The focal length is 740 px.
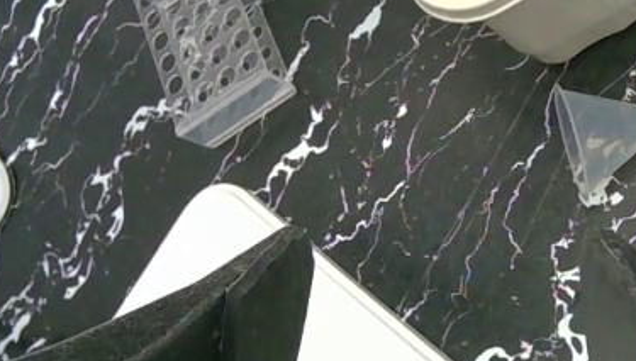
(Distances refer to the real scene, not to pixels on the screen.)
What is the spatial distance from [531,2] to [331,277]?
21.5 centimetres

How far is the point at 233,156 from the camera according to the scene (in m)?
0.525

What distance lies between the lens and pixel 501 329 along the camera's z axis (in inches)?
15.83

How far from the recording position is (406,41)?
1.547ft

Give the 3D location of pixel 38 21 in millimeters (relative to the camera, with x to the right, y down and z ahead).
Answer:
(-224, -132, 661)

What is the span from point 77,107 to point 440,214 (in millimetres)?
320

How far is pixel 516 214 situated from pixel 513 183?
0.060ft

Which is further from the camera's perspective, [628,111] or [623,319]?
[628,111]

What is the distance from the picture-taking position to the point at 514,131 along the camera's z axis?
0.420 metres

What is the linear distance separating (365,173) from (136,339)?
0.377m

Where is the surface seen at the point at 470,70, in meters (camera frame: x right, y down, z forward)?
(0.094, -0.068, 0.443)

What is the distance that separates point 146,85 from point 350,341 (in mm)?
261

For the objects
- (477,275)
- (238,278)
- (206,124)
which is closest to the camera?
(238,278)

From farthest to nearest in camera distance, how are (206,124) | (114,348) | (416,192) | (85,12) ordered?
(85,12), (206,124), (416,192), (114,348)

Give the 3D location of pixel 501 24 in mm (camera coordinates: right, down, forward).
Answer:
(86, -74, 335)

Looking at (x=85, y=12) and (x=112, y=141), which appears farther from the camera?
(x=85, y=12)

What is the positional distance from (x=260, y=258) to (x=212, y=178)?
40.9 cm

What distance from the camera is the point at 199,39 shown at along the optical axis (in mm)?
519

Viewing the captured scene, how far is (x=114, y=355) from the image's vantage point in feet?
0.295

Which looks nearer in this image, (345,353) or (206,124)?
(345,353)

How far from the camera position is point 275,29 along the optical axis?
53.0 cm

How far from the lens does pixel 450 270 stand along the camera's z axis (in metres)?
0.425

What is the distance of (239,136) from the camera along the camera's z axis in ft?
1.727
